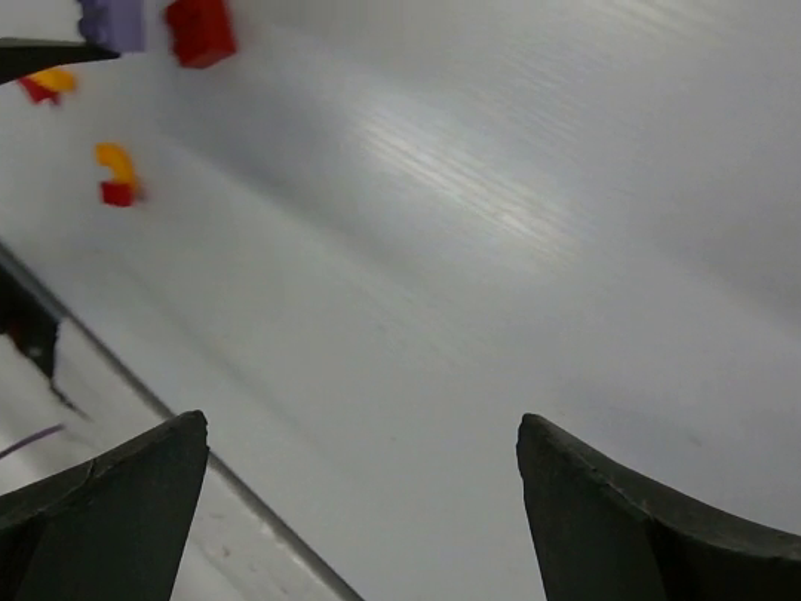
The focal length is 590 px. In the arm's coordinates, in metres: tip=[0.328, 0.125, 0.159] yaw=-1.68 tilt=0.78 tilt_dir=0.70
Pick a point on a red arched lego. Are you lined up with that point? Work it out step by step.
Red arched lego: at (199, 23)
Going straight down, the gripper lands at: (563, 300)
Gap right in the image ≈ -0.205 m
Gap up in the image ≈ 0.125 m
Image right, in the arm's axes = (cos(yaw), sin(yaw)) = (cos(-1.68), sin(-1.68)) = (-0.109, -0.994)
Image up, in the arm's axes = (-sin(yaw), cos(yaw)) = (0.994, -0.109)
Move = gap right · image right + gap up · image up = -0.205 · (-0.109, -0.994) + 0.125 · (0.994, -0.109) = (0.147, 0.190) m
New position = tip + move = (0.328, 0.125) + (0.147, 0.190) = (0.475, 0.315) m
Distance to move = √(0.147² + 0.190²) = 0.240 m
Lined up (within 0.02 m)? 0.240 ≥ 0.02, so no
